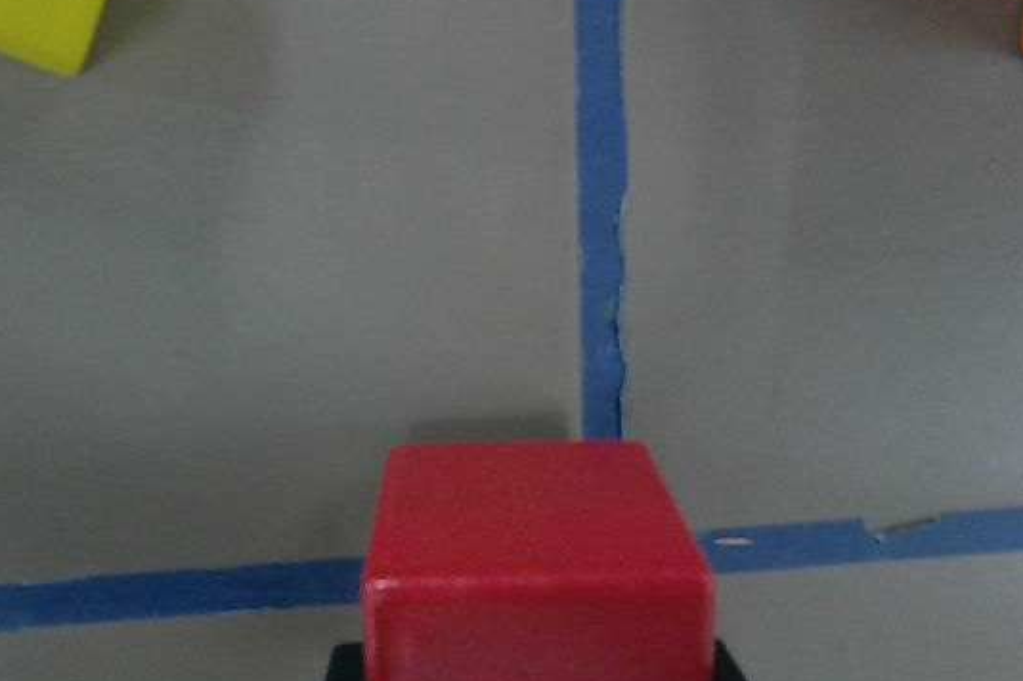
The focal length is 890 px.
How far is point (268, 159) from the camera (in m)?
0.17
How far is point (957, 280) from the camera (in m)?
0.18
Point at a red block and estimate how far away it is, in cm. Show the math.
Location: (538, 593)
Opposite edges: (366, 635), (712, 635)
Size in pixels = 712 - 366 = 346 px
Physical size ≈ 5.0 cm
Distance from the camera = focal length · physical size / size in pixels = 890 · 5.0 / 346 = 12.9 cm
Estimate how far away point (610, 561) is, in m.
0.13
